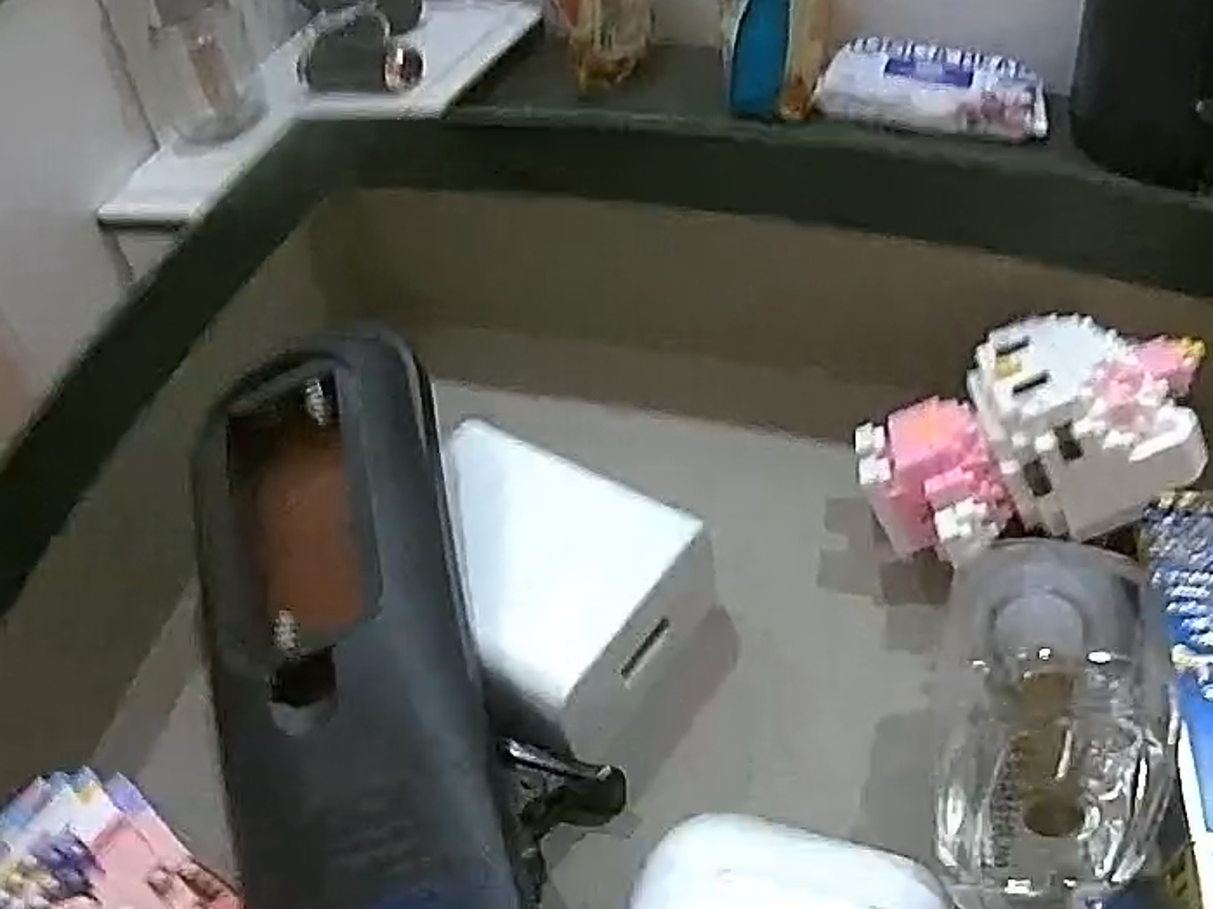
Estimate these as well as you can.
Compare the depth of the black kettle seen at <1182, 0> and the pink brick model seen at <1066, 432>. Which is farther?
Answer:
The black kettle
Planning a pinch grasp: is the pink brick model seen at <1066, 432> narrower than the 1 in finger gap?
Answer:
No
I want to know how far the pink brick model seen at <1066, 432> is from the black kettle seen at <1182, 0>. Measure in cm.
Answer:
About 70.4 cm
